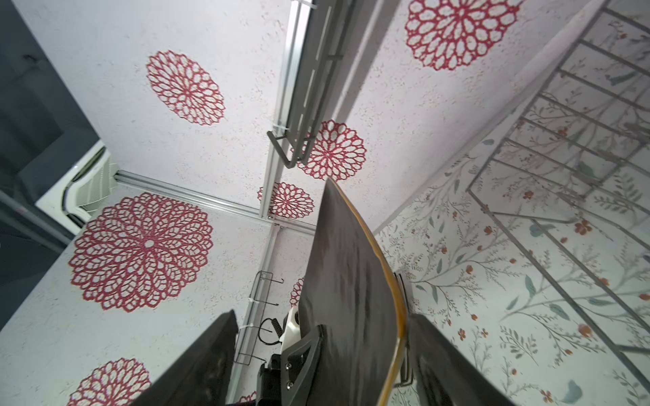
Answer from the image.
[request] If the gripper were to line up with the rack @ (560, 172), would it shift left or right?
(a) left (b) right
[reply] b
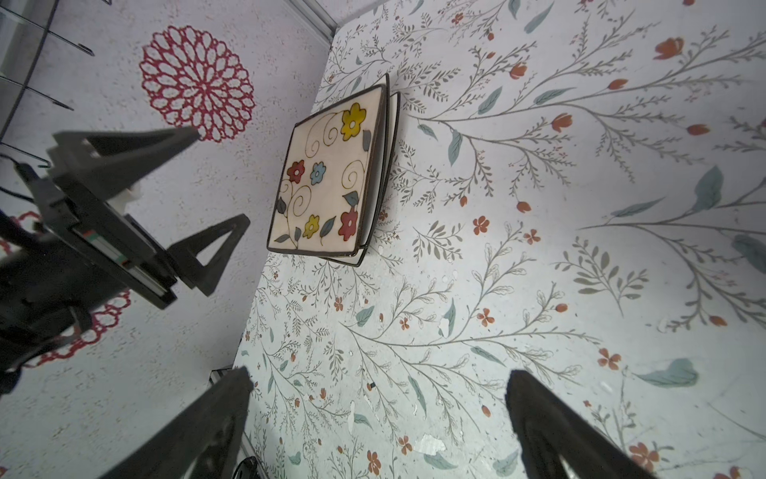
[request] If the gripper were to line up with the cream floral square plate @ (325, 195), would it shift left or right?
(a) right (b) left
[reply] b
